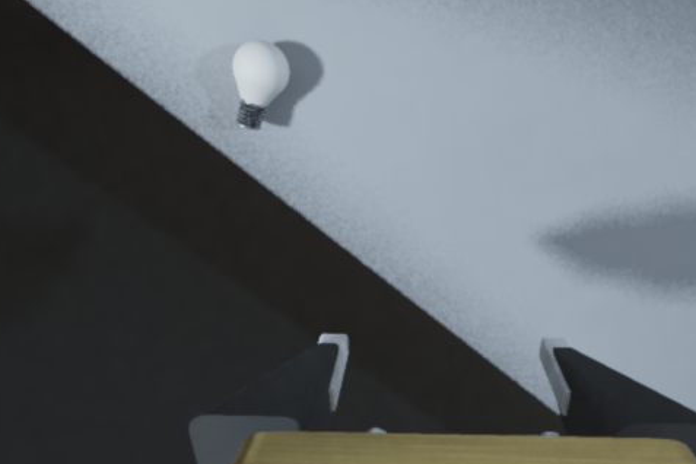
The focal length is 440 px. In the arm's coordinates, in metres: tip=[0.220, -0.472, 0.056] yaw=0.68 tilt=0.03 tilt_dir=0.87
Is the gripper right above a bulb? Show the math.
Bulb: pixel (258, 79)
Spot straight below the gripper: (426, 225)
Error right in the picture ≈ -0.076 m
Error up in the picture ≈ 0.076 m
Picture right, in the arm's axes = (cos(yaw), sin(yaw)) = (cos(0.68), sin(0.68)) = (0.778, 0.629)
Picture up, in the arm's axes = (-sin(yaw), cos(yaw)) = (-0.629, 0.778)
Move = error right · picture right + error up · picture up = -0.076 · (0.778, 0.629) + 0.076 · (-0.629, 0.778) = (-0.107, 0.011) m
Target = tip + move = (0.220, -0.472) + (-0.107, 0.011) = (0.113, -0.461) m
Length of the move = √((-0.107)² + 0.011²) = 0.108 m
Lined up (within 0.02 m)? 0.108 ≥ 0.02, so no
